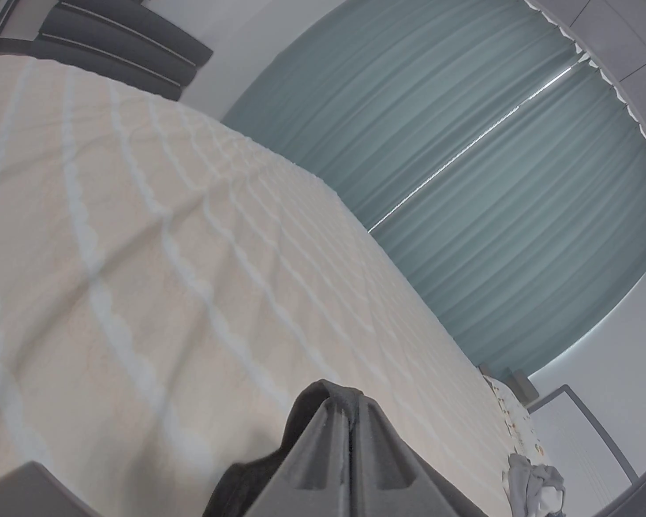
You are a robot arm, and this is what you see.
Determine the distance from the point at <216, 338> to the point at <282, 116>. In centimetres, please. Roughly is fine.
Somewhere around 197 centimetres.
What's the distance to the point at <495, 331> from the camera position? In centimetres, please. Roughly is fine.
Around 136 centimetres.
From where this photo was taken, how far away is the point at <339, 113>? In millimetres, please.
Maybe 1532 millimetres.
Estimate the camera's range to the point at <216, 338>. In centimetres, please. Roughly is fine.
I'd say 16 centimetres.
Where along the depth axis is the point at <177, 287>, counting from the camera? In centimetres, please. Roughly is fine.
Around 17 centimetres.
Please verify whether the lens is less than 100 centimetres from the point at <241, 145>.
Yes.
